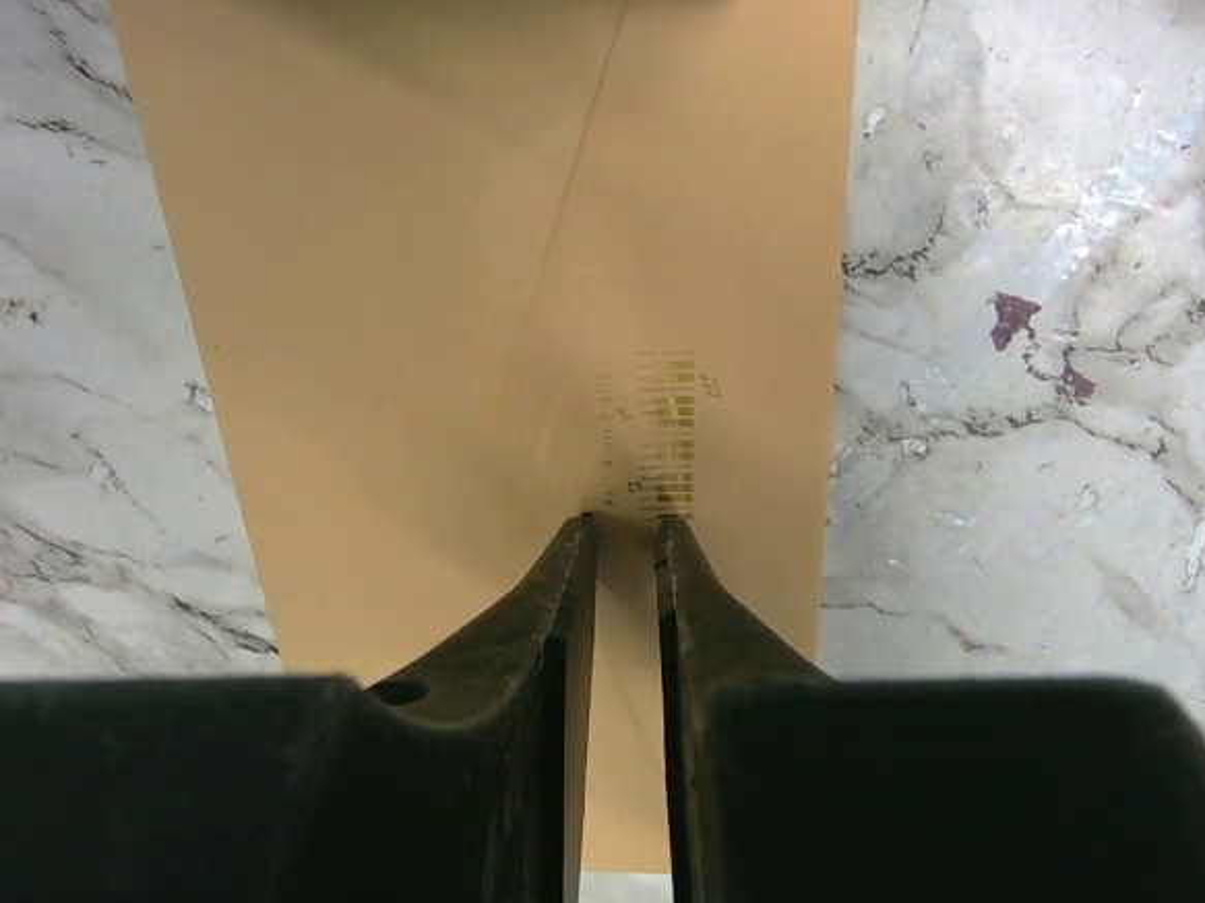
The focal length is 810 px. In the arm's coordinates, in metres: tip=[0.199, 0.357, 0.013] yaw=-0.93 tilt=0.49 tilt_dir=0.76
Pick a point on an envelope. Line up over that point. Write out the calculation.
Envelope: at (503, 205)
Where the gripper would land: (636, 535)
Gap right in the picture: about -0.019 m
Gap up in the picture: about 0.059 m
Picture right, in the arm's axes = (cos(yaw), sin(yaw)) = (cos(-0.93), sin(-0.93)) = (0.598, -0.802)
Picture up, in the arm's axes = (-sin(yaw), cos(yaw)) = (0.802, 0.598)
Move = gap right * picture right + gap up * picture up = -0.019 * (0.598, -0.802) + 0.059 * (0.802, 0.598) = (0.036, 0.051) m
Goal = tip + move = (0.199, 0.357) + (0.036, 0.051) = (0.235, 0.408) m
Distance to move = sqrt(0.036^2 + 0.051^2) = 0.062 m
Lined up to begin with (within 0.02 m)? 0.062 >= 0.02, so no
